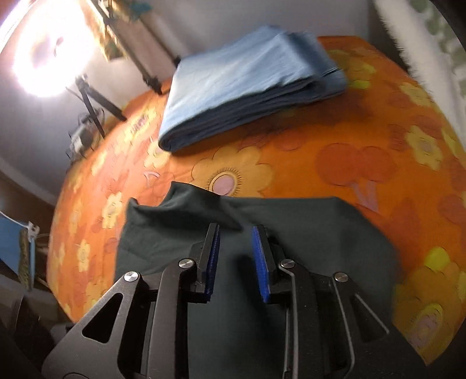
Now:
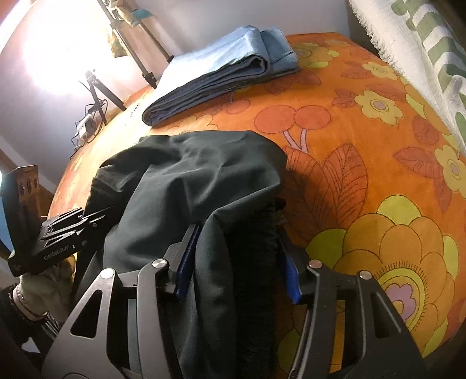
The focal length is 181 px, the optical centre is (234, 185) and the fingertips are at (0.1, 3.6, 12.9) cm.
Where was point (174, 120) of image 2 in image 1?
[202, 148]
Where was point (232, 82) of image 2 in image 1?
[279, 106]
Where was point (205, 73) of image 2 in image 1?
[245, 93]
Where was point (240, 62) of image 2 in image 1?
[292, 84]
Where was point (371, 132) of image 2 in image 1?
[425, 186]
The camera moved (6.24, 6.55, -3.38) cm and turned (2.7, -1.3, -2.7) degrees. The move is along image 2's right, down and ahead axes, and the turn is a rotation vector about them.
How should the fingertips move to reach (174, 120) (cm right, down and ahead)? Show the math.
Match in image 1: (202, 148)
Lens distortion: too large to triangulate
Depth by eye ≈ 26.4 cm
Right of the camera ≈ -9.5 cm
Down from the camera ≈ -10.4 cm
Offset = (right, down, depth) - fingertips = (-9.5, -10.4, 26.4) - (0.1, 3.6, 12.9) = (-9.6, -14.0, 13.5) cm
If I closed now, would that point be between the fingertips? no
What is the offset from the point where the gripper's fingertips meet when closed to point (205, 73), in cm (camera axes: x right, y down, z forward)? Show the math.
Match in image 1: (245, 93)
Lens distortion: too large to triangulate
Depth by eye ≈ 21.8 cm
Right of the camera ≈ -4.1 cm
Down from the camera ≈ -15.8 cm
Offset = (right, down, depth) - fingertips = (-4.1, -15.8, 21.8) - (0.1, 3.6, 12.9) = (-4.2, -19.4, 8.9) cm
If I closed now, would that point be between the fingertips? no
